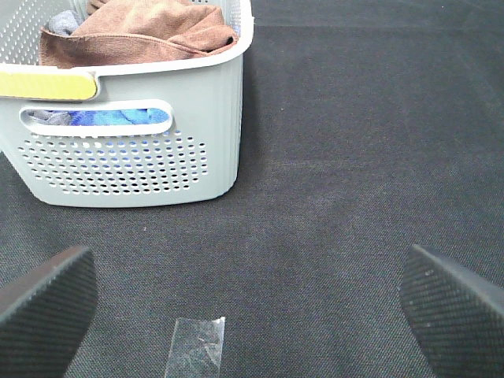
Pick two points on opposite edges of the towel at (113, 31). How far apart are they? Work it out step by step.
Actual span ~ 20.5 cm
Opposite edges: (41, 37), (225, 24)
Span in the image = sqrt((225 - 41)**2 + (37 - 24)**2) = 184 px
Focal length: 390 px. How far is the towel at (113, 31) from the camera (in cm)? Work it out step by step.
Depth = focal length * actual span / span in the image = 390 * 20.5 / 184 = 43.5 cm
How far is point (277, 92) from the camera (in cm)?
57.3
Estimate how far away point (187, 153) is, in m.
0.367
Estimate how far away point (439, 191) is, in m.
0.457
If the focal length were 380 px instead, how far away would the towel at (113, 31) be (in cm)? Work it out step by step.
Depth = focal length * actual span / span in the image = 380 * 20.5 / 184 = 42.3 cm
